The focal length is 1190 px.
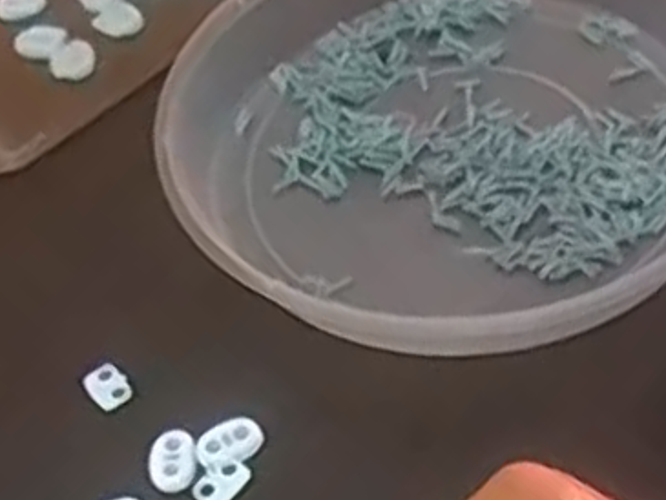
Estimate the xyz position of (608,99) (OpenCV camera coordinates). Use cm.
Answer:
(11.7, -6.4, 50.5)

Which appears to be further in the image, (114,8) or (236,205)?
(114,8)

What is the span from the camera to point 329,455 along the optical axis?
0.407 meters

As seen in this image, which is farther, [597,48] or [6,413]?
[597,48]

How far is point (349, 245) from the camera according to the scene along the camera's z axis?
47.0 centimetres

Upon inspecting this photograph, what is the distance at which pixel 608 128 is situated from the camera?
19.23 inches

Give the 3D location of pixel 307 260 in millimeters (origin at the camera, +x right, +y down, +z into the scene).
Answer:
(-9, 4, 467)

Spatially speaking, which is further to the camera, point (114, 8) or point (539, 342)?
point (114, 8)

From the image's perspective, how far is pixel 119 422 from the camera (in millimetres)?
429

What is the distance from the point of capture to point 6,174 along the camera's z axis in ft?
1.721

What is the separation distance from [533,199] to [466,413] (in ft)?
0.335

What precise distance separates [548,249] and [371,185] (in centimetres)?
8.1

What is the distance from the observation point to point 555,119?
1.630 feet

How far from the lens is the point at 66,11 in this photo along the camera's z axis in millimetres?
600

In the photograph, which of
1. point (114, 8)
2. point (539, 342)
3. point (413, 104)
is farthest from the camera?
point (114, 8)

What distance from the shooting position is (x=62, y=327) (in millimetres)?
459

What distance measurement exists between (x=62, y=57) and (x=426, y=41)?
165 millimetres

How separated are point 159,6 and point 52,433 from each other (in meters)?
0.243

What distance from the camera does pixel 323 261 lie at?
465mm

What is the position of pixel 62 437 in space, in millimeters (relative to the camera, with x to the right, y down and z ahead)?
(-94, 66, 429)

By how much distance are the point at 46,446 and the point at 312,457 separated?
9.4cm

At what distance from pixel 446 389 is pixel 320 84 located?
7.00 inches

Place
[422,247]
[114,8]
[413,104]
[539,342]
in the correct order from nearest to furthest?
[539,342]
[422,247]
[413,104]
[114,8]
